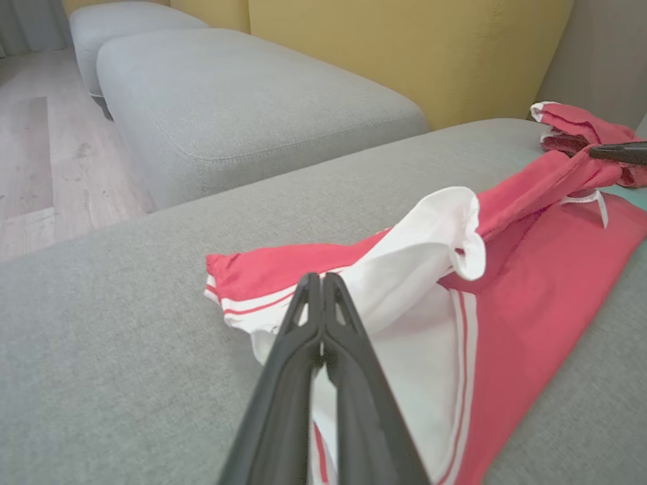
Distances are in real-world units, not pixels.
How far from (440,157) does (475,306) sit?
26.9cm

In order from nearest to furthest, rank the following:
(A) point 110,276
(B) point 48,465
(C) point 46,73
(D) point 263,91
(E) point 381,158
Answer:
(B) point 48,465
(A) point 110,276
(E) point 381,158
(D) point 263,91
(C) point 46,73

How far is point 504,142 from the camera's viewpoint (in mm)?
492

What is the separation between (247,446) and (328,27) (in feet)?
3.75

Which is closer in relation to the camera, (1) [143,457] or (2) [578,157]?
(1) [143,457]

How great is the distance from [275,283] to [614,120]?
943 millimetres

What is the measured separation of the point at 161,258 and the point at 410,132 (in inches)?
23.08

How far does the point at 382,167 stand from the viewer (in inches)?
16.12

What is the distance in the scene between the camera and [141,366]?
193mm

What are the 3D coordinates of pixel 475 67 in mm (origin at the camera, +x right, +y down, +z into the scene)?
(312, -361, 685)

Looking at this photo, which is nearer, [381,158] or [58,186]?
[381,158]

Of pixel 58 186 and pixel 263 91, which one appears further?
pixel 58 186

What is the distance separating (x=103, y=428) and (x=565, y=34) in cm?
108.1

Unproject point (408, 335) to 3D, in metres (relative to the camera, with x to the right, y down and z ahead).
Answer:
(0.052, 0.057, 0.198)

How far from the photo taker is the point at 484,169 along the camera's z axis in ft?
1.34

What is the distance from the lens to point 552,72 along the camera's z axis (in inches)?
31.90

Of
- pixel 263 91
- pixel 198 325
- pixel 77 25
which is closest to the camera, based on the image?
pixel 198 325

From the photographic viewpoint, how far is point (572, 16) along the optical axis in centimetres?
74.3

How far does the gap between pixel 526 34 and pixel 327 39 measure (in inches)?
21.44

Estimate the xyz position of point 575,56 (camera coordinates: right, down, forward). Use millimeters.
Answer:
(588, -436, 764)

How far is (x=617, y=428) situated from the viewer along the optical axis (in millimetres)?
184

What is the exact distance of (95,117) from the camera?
1464 mm

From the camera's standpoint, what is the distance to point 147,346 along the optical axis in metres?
0.20
